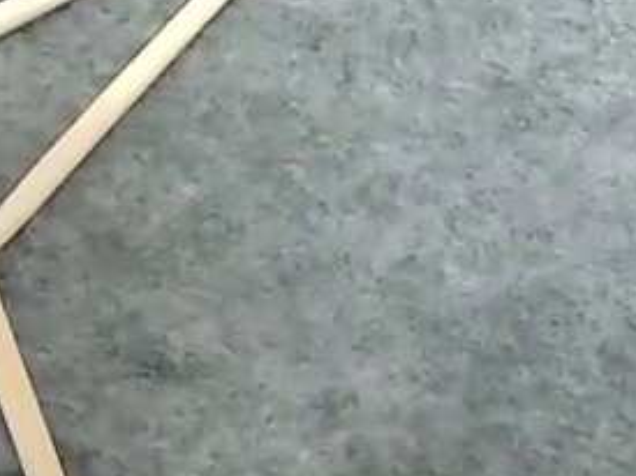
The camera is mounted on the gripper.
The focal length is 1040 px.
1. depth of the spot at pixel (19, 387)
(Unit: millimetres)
~184 mm
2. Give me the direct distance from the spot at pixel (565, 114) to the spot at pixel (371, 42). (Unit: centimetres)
~4.5 cm
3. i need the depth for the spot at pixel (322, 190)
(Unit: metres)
~0.214 m
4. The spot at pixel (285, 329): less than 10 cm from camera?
no
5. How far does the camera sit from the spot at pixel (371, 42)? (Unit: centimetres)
~23.5 cm
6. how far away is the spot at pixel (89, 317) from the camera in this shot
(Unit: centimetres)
~19.5 cm
